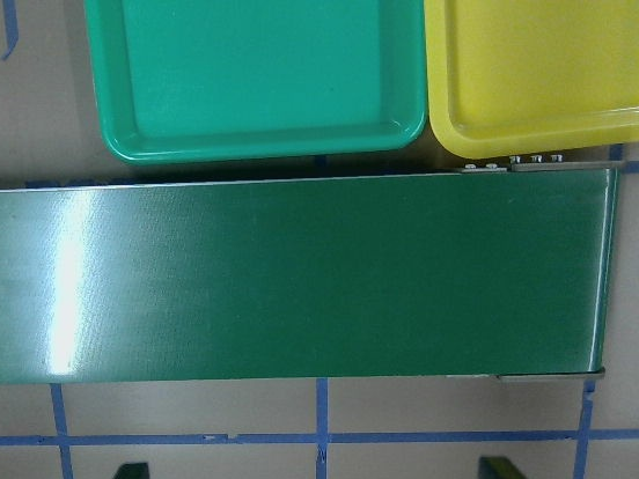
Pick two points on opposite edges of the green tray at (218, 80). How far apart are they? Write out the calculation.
Actual size ≈ 24.9 cm
Opposite edges: (95, 82), (424, 82)
Size in the image = 424 - 95 = 329 px
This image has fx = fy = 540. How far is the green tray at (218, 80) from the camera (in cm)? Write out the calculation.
Depth = focal length · actual size / size in the image = 540 · 24.9 / 329 = 40.9 cm
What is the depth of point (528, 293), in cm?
39.1
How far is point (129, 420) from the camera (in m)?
0.504
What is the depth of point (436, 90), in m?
0.400
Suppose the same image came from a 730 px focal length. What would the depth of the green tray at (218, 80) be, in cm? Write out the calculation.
Depth = focal length · actual size / size in the image = 730 · 24.9 / 329 = 55.2 cm
